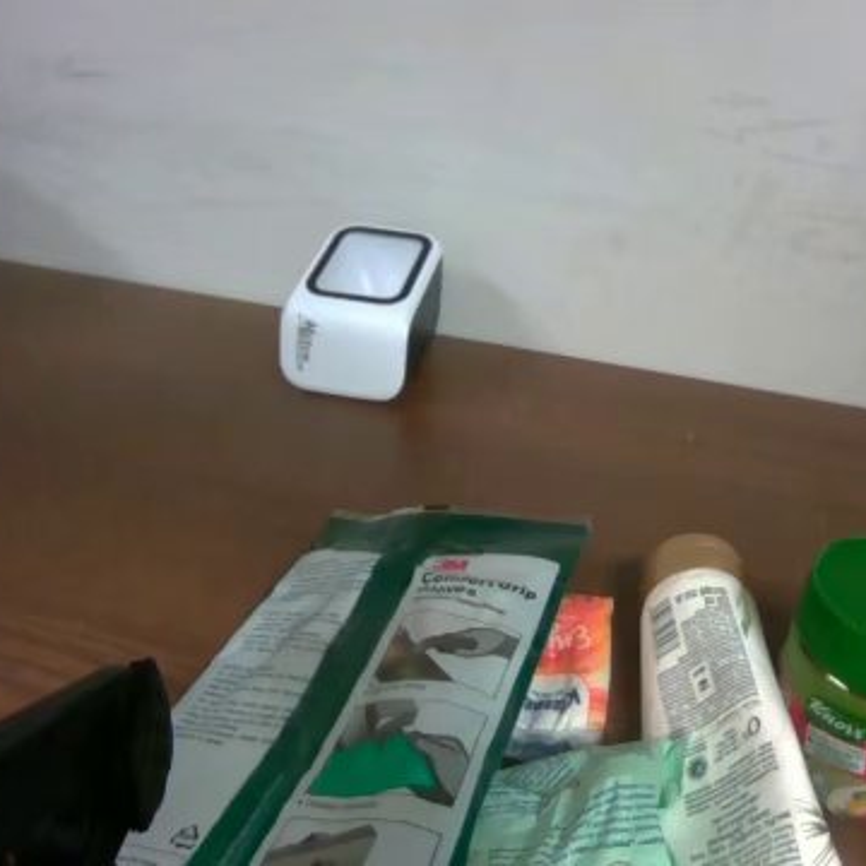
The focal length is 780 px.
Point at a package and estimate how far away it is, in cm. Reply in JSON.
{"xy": [559, 725], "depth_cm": 28.3}
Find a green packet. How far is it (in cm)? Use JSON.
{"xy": [345, 713], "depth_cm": 27.4}
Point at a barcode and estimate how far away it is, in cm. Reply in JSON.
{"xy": [667, 633], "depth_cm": 31.0}
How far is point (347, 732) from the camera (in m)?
0.264
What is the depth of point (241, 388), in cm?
54.7
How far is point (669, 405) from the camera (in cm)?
58.3
